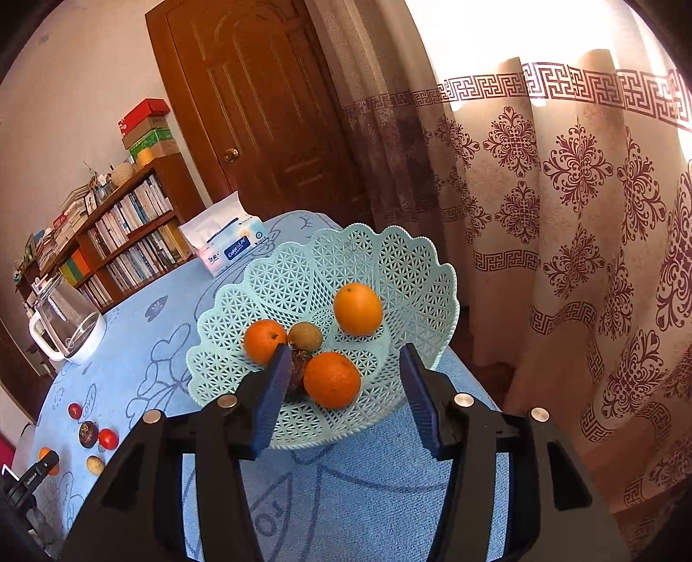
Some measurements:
Tell me how far it is between the basket at (x=392, y=252) and the small tan fruit at (x=305, y=335). (in centimeters) Leave out the unit. Answer: 10.7
Can you tell if the tissue pack at (x=221, y=246) is closer to the camera than the dark fruit at (x=299, y=368)? Reply YES or NO. Answer: NO
Could you figure out which of the small tan fruit at (x=305, y=335) and the spot at pixel (x=440, y=491) is farther away? Answer: small tan fruit at (x=305, y=335)
How distant is the spot at pixel (x=464, y=464) from the tissue pack at (x=221, y=246)? (in centimeters) Leave out the unit. Answer: 45.0
At what distance from the camera does the spot at pixel (x=408, y=209) appear? (in centimeters) Leave out the unit. Answer: 88.1
For this photo, is the basket at (x=392, y=252) or the spot at pixel (x=464, y=464) closer to the camera? Answer: spot at pixel (x=464, y=464)
